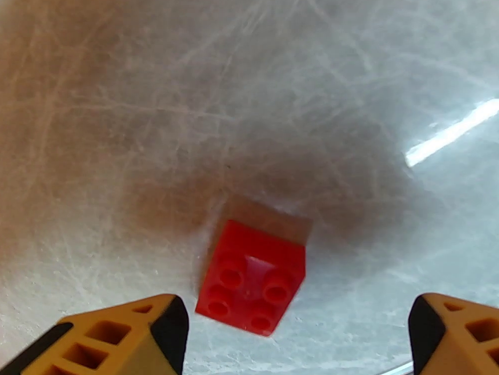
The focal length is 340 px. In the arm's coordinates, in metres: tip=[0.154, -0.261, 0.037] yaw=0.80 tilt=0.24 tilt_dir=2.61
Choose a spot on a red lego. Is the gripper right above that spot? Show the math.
Red lego: at (254, 277)
Where the gripper would land: (274, 271)
Error right in the image ≈ -0.007 m
Error up in the image ≈ -0.003 m
Image right, in the arm's axes = (cos(yaw), sin(yaw)) = (cos(0.80), sin(0.80)) = (0.697, 0.717)
Image up, in the arm's axes = (-sin(yaw), cos(yaw)) = (-0.717, 0.697)
Move = error right × image right + error up × image up = -0.007 × (0.697, 0.717) + (-0.003) × (-0.717, 0.697) = (-0.003, -0.007) m
Target = tip + move = (0.154, -0.261) + (-0.003, -0.007) = (0.151, -0.268) m
Distance to move = √((-0.003)² + (-0.007)²) = 0.008 m
Lined up (within 0.02 m)? 0.008 < 0.02, so yes
